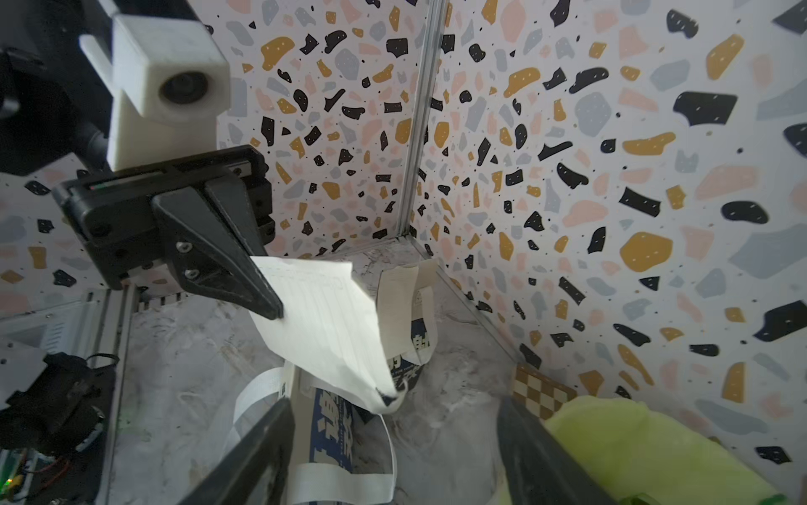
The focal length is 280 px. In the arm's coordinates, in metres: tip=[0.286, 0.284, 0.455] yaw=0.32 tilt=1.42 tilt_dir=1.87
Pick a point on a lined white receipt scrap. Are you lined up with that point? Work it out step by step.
Lined white receipt scrap: at (326, 335)
Going straight down, the gripper lands: below the image
Gap right in the image ~ -0.031 m
Gap up in the image ~ 0.034 m
Image right, in the arm's axes = (cos(yaw), sin(yaw)) = (cos(0.32), sin(0.32)) = (0.949, 0.315)
Image up, in the arm's axes = (-sin(yaw), cos(yaw)) = (-0.315, 0.949)
Move = gap right * image right + gap up * image up = -0.031 * (0.949, 0.315) + 0.034 * (-0.315, 0.949) = (-0.040, 0.023) m
Target = tip + move = (0.286, 0.284) + (-0.040, 0.023) = (0.246, 0.307) m
Length of the move = sqrt((-0.040)**2 + 0.023**2) = 0.046 m
Lined up (within 0.02 m)? 0.046 >= 0.02, so no
